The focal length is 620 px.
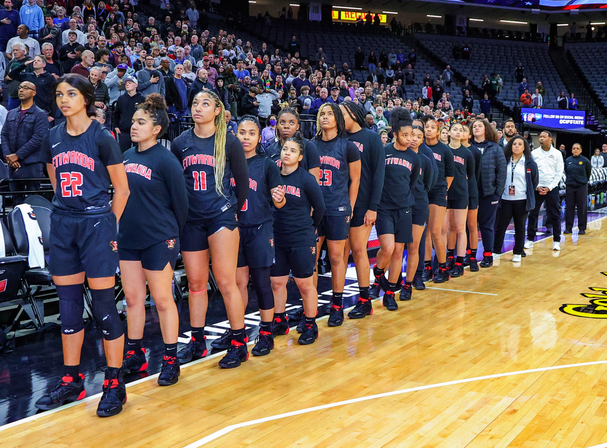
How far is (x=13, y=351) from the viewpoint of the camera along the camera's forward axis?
4516 millimetres

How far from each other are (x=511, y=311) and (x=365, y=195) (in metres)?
1.83

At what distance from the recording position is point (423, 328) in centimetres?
525

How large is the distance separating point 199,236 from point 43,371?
1.38 meters

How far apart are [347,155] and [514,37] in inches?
1176

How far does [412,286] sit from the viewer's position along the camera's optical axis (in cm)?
661

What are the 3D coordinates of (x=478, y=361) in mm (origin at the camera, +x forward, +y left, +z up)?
(4395, -1242, -973)

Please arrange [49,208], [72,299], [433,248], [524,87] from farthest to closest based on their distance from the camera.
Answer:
1. [524,87]
2. [433,248]
3. [49,208]
4. [72,299]

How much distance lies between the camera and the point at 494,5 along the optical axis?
29719 millimetres

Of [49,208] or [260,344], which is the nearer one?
[260,344]

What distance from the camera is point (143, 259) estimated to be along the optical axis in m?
3.81

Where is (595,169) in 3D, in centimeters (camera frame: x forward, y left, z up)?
(1641, -773, 144)

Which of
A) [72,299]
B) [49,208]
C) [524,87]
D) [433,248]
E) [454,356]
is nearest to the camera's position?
[72,299]

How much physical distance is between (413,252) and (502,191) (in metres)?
2.23

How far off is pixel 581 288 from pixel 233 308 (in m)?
4.41

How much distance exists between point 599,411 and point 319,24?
24.9 meters

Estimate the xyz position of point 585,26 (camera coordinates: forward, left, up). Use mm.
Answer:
(33688, -15324, 10761)

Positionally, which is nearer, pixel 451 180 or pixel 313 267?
pixel 313 267

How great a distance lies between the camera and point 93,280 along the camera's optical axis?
344 cm

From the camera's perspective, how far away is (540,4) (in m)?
30.3

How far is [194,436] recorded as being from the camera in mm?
3162

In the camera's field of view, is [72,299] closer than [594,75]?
Yes

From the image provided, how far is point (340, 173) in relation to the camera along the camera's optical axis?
200 inches
